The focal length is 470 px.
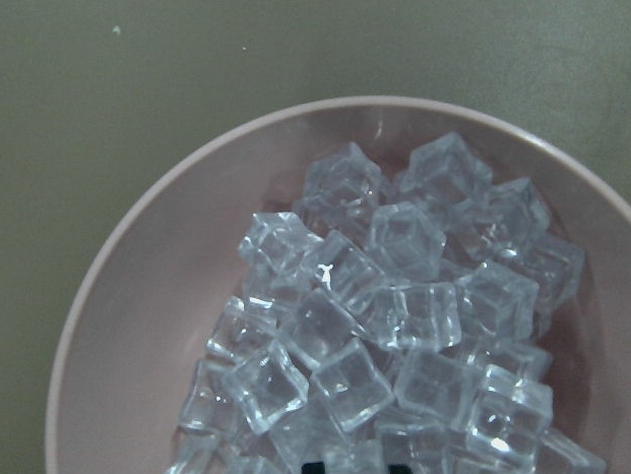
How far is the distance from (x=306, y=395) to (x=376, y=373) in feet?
0.087

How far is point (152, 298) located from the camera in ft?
0.598

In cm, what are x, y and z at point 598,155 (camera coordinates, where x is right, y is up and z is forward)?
(14.5, 4.2, 23.9)

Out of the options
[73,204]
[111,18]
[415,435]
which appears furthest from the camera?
[111,18]

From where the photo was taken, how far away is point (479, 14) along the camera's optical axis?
0.261m

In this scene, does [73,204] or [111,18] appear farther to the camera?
[111,18]

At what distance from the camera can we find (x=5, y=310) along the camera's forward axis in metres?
0.266

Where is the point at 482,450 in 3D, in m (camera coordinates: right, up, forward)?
(0.055, -0.071, 0.156)

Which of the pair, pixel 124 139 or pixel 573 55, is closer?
pixel 573 55

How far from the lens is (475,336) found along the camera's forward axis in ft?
0.533

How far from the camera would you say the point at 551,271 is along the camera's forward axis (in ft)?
0.533

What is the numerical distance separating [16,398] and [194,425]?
144 millimetres

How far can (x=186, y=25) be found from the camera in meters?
0.285

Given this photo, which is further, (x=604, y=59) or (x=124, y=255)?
(x=604, y=59)

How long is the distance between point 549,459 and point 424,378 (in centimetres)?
5.1

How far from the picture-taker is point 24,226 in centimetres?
27.4

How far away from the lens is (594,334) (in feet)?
0.560

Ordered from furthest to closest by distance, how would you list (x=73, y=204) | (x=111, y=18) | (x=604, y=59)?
1. (x=111, y=18)
2. (x=73, y=204)
3. (x=604, y=59)

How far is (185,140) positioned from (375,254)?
0.496 ft

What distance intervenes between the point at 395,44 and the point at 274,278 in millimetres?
163

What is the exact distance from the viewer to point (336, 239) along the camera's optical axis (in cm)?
17.6

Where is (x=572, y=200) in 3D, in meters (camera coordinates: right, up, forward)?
(0.082, 0.011, 0.149)

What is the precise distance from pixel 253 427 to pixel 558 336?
12.4 centimetres
